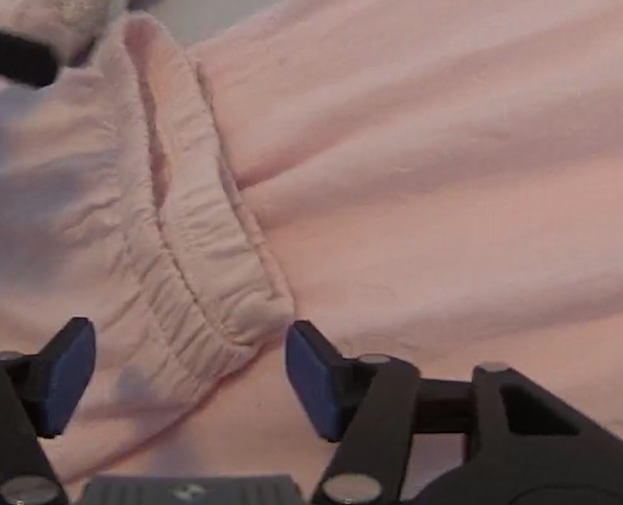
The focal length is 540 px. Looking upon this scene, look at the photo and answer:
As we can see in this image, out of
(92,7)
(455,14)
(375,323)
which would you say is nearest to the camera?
(375,323)

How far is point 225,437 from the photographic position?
202 millimetres

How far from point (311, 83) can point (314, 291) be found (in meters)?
0.099

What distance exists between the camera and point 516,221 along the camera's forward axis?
7.72 inches

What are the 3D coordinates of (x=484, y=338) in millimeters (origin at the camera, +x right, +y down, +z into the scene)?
(61, 30, 184)

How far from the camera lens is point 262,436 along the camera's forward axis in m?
0.198

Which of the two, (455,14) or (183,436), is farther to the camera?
(455,14)

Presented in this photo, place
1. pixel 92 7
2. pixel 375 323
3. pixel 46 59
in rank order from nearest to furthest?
pixel 46 59 < pixel 375 323 < pixel 92 7

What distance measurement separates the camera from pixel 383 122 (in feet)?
0.756

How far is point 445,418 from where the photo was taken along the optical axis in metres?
0.094

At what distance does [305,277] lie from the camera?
0.711 ft

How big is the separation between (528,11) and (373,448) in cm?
22.7

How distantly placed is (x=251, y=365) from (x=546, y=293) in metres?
0.112

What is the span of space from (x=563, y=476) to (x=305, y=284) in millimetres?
158

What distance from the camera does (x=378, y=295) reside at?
205 mm

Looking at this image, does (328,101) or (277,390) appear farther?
(328,101)

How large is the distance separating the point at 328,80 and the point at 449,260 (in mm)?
103

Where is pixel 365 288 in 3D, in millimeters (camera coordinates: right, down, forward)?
(20, 14, 207)

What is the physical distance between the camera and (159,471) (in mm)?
203

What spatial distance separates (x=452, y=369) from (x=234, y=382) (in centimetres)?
8.3

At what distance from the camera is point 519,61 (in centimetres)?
21.9

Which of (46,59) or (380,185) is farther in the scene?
(380,185)

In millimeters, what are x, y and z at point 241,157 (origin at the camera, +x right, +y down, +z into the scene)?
(-31, -42, 244)
